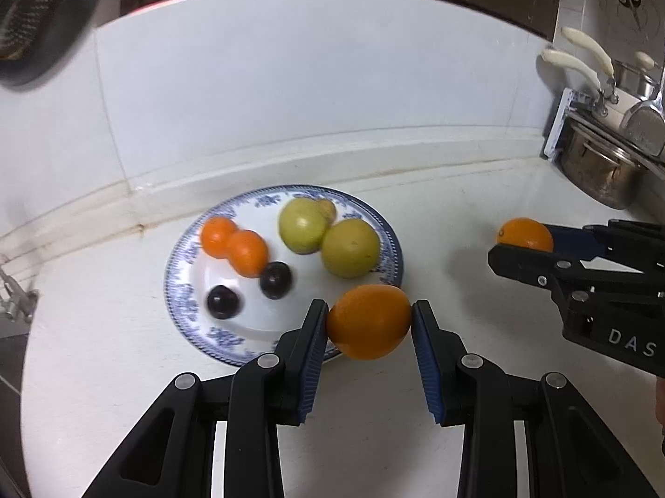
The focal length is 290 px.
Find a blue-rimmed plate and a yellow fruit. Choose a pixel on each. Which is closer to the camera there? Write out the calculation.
Blue-rimmed plate: at (236, 340), depth: about 18.3 cm
Yellow fruit: at (350, 247), depth: about 22.1 cm
Comparison: 18.3 < 22.1
Answer: blue-rimmed plate
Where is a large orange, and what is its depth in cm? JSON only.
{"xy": [218, 228], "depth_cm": 23.5}
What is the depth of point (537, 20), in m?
0.38
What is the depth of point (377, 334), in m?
0.10
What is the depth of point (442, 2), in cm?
26.1
